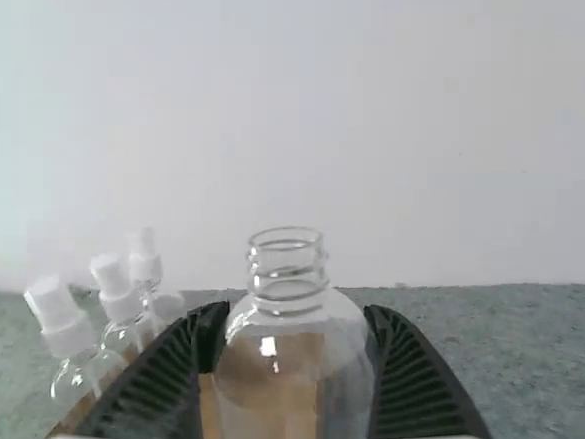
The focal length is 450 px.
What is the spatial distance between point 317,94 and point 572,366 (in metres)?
0.31

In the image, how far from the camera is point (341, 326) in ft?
0.36

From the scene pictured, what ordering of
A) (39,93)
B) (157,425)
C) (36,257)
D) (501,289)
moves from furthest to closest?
(36,257) → (39,93) → (501,289) → (157,425)

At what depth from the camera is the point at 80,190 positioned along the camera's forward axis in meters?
0.54

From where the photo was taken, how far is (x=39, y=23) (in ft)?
1.58

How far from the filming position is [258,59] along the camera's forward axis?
1.438 feet

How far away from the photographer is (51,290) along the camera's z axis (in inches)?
9.10

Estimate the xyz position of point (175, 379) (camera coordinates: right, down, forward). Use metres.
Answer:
(-0.024, 0.034, 0.096)

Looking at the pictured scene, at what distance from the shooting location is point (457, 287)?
463 mm

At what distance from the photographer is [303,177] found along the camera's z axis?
1.526ft

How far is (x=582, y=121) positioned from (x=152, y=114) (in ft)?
1.35

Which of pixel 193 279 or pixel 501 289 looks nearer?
pixel 501 289

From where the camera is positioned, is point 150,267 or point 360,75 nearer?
point 150,267

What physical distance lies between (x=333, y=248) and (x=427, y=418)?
1.315 ft

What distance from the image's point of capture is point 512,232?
16.93 inches

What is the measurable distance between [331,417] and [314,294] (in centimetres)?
2.8

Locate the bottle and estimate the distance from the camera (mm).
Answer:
(283, 330), 107 mm

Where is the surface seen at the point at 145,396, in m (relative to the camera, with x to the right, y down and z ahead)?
(-0.029, 0.035, 0.089)
